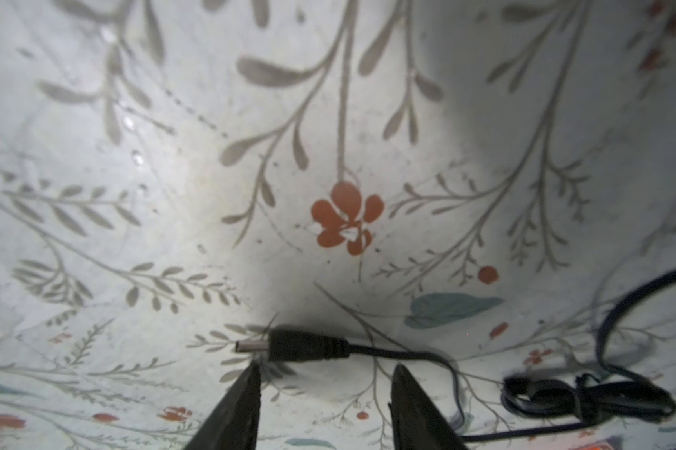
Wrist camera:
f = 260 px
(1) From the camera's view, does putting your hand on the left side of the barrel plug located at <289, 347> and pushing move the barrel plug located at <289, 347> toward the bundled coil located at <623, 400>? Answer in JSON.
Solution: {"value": "yes"}
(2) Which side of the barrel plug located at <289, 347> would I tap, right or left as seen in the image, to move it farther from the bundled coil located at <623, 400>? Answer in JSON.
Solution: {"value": "right"}
